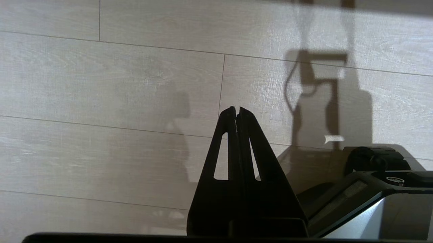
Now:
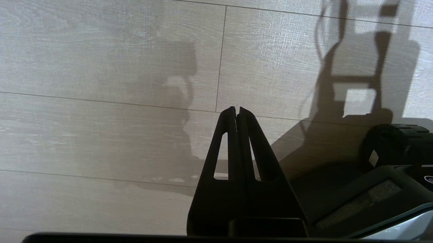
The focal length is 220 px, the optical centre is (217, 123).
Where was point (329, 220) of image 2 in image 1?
[315, 219]
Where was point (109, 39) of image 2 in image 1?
[133, 78]
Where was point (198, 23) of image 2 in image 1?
[203, 66]
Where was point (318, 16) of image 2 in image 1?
[294, 61]
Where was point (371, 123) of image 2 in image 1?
[350, 147]
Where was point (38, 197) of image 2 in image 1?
[46, 221]
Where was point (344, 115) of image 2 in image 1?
[326, 141]
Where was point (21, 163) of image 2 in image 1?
[38, 185]
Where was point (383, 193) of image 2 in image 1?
[354, 190]
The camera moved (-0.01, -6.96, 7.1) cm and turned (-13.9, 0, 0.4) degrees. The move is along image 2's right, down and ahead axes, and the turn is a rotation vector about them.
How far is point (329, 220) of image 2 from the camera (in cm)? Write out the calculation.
Match in image 1: (315, 219)
Lens distortion: small
Corrected for the turn = (315, 219) rotated by (13.9, 0, -0.4) degrees = (309, 160)
Disparity in y = 160 - 220 = -60 px
Pixels from centre = 160 - 123 = 37 px
Depth = (focal length * move down - pixels from centre * move ahead) / disparity = (220 * (-6.96) - 37 * 7.1) / (-60) = (-1531.2 - 262.7) / (-60) = -1793.9 / (-60) = 29.9 cm
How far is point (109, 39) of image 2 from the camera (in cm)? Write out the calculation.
Match in image 1: (133, 78)
Lens distortion: small
Corrected for the turn = (133, 78) rotated by (13.9, 0, -0.4) degrees = (125, 19)
Disparity in y = 19 - 39 = -20 px
Pixels from centre = 19 - 123 = -104 px
Depth = (focal length * move down - pixels from centre * move ahead) / disparity = (220 * (-6.96) - (-104) * 7.1) / (-20) = (-1531.2 - (-738.4)) / (-20) = -792.8 / (-20) = 39.6 cm
